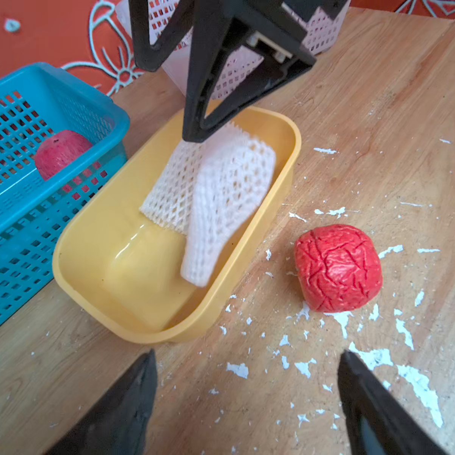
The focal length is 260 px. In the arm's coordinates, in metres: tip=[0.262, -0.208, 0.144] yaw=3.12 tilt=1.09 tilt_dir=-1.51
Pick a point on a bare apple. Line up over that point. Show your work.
Bare apple: pixel (338, 268)
Spot straight below the gripper: (274, 390)
Offset right in the picture ~ 0.054 m
Offset up in the picture ~ 0.063 m
Picture right, in the arm's axes = (cos(yaw), sin(yaw)) = (cos(3.12), sin(3.12)) = (-1.000, 0.022)
Picture up, in the arm's axes = (-sin(yaw), cos(yaw)) = (-0.022, -1.000)
Move = offset right * picture right + offset up * picture up = 0.054 * (-1.000, 0.022) + 0.063 * (-0.022, -1.000) = (-0.055, -0.062) m
New position = tip + move = (0.262, -0.208) + (-0.055, -0.062) = (0.207, -0.270) m
Distance to move = sqrt((-0.055)**2 + (-0.062)**2) = 0.083 m
Lined up before moving (within 0.02 m)? 0.083 >= 0.02, so no
